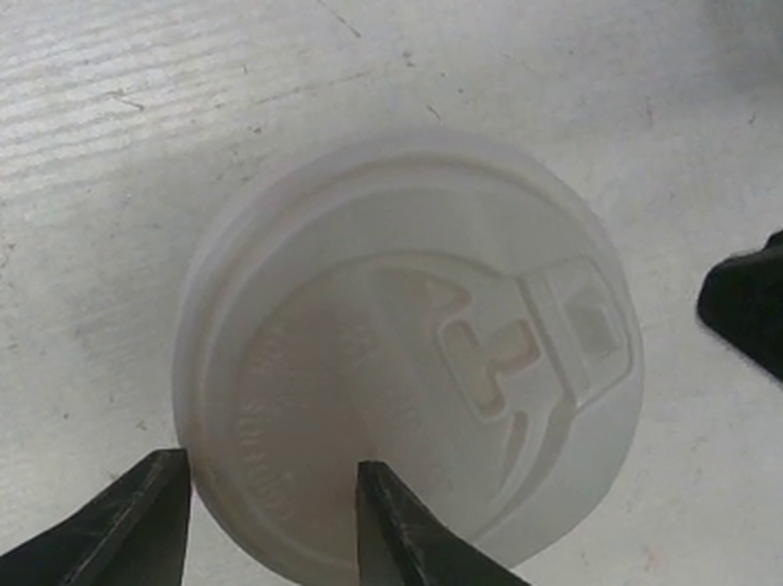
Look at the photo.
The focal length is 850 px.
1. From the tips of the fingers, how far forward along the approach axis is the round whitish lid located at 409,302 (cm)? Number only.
1.7
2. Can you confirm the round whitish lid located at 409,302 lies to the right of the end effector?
Yes.
